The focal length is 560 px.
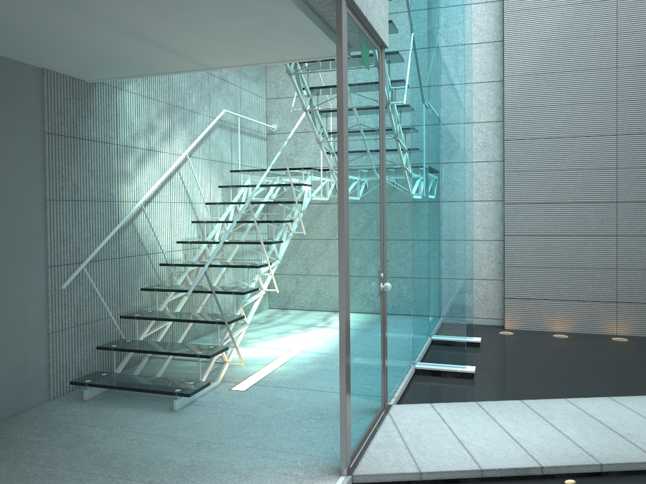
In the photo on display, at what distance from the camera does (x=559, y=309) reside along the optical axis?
5362mm

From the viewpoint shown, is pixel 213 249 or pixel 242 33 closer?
pixel 242 33

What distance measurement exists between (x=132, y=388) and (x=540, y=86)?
4.45 metres

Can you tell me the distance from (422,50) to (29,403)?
135 inches

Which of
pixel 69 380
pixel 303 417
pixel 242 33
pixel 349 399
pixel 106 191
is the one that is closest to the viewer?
pixel 349 399

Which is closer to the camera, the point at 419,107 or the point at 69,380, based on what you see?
the point at 69,380

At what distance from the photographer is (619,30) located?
514cm

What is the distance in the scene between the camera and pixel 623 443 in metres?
2.67

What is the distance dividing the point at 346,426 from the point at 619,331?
12.8 ft

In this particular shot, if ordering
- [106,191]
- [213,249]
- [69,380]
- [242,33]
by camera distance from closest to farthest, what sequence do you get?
[242,33], [69,380], [106,191], [213,249]

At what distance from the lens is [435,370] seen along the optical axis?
13.1 feet

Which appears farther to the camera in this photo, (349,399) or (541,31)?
(541,31)

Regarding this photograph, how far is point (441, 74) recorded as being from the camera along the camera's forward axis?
3.97 m

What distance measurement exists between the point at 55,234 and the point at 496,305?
4.18m

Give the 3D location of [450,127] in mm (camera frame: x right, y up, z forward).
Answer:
(906, 675, 3967)

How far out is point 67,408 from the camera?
3.25m

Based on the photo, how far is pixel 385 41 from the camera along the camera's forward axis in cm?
308

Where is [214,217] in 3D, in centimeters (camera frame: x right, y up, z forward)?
(-103, 5, 531)

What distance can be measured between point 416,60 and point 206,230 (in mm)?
2425

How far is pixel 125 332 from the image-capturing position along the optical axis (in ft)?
13.3

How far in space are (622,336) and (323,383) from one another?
3151 mm

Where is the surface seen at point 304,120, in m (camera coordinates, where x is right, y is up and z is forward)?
(-0.21, 1.15, 6.30)

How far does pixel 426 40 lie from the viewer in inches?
158
